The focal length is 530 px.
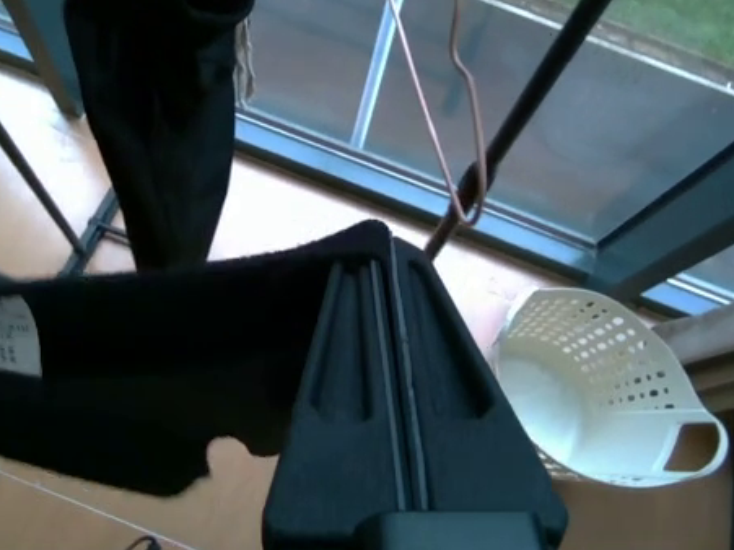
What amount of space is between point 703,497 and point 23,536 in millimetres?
1560

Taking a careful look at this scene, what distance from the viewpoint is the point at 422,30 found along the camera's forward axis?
1.072 metres

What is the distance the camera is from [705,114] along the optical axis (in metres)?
1.042

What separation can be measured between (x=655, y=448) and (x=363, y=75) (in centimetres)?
101.1

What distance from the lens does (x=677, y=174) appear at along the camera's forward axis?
3.927 feet

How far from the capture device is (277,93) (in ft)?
4.501

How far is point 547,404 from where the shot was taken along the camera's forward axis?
1.335 meters

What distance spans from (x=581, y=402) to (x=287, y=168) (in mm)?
988

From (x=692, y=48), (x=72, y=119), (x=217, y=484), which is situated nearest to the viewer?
(x=692, y=48)

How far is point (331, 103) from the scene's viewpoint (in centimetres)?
134.7

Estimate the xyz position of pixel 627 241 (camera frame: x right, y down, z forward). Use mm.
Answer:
(651, -84, 1351)

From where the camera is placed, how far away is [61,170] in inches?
54.21

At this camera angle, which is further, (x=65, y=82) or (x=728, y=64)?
(x=65, y=82)

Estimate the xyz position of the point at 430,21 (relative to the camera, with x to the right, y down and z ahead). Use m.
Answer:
(0.124, -0.503, 1.049)

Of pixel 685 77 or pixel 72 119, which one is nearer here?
pixel 685 77

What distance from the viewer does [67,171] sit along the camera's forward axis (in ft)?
4.520

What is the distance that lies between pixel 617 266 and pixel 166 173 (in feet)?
3.921

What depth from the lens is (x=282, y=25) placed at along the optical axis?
3.827ft

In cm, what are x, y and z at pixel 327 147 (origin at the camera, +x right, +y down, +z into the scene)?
(-11.2, -36.1, 148.1)

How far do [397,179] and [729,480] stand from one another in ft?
3.704

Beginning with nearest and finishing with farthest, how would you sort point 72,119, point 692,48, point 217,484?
point 692,48, point 217,484, point 72,119

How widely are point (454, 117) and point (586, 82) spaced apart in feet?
0.993

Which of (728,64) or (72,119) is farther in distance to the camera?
(72,119)
